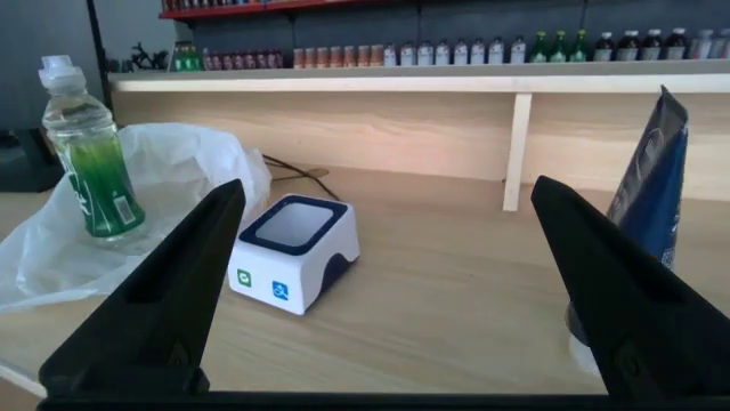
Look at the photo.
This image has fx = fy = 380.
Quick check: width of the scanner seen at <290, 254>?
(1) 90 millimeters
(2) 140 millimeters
2
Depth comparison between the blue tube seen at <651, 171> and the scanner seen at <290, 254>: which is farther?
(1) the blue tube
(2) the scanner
2
